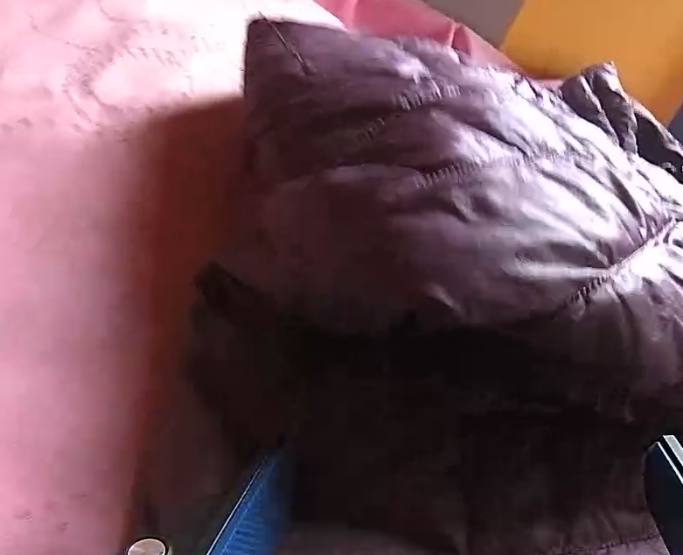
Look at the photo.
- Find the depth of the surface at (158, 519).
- Somewhere near 13.3 centimeters.
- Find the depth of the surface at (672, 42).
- Somewhere near 82.4 centimeters.
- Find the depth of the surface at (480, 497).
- Somewhere near 13.8 centimeters.
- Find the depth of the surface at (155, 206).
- Somewhere near 20.7 centimeters.
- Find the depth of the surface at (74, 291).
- Somewhere near 17.2 centimeters.
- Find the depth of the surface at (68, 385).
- Somewhere near 15.1 centimeters.
